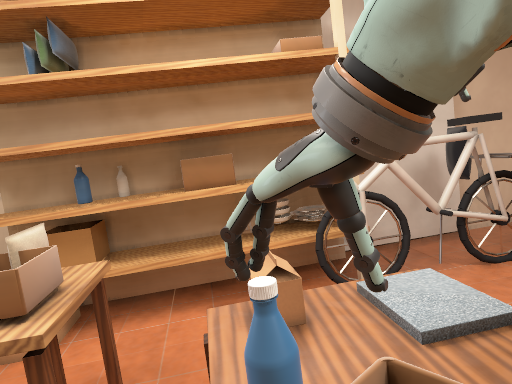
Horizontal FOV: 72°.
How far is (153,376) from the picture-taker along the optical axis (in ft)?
5.731

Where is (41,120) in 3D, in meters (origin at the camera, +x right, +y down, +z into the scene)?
(-1.582, -0.527, 2.615)

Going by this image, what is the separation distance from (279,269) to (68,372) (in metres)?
1.733

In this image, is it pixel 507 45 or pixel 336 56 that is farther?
pixel 336 56

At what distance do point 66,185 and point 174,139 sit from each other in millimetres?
899

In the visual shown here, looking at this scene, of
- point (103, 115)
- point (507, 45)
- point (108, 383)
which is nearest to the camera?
point (507, 45)

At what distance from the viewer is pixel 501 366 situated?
0.540 meters

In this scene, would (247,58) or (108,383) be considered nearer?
(108,383)

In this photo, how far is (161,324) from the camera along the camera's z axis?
2308 mm

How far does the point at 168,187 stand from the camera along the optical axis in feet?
9.193

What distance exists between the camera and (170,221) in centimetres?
282.7

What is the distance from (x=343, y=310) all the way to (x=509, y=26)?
2.420ft

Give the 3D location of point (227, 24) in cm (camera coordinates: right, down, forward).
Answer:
(-22.0, -129.3, 273.6)

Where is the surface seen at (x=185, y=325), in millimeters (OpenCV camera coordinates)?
(-447, 847, 2250)

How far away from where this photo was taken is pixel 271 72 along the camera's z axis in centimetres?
268.6

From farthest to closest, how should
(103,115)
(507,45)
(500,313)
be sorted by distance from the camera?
(103,115) > (500,313) > (507,45)

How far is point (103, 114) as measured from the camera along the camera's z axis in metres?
2.680

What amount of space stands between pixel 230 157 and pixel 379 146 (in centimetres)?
230.2

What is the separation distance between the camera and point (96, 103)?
266.5 centimetres

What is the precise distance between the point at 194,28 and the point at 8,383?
2.559 m

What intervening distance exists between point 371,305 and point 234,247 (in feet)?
2.052

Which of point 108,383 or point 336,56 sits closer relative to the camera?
point 108,383

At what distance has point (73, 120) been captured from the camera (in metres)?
2.650
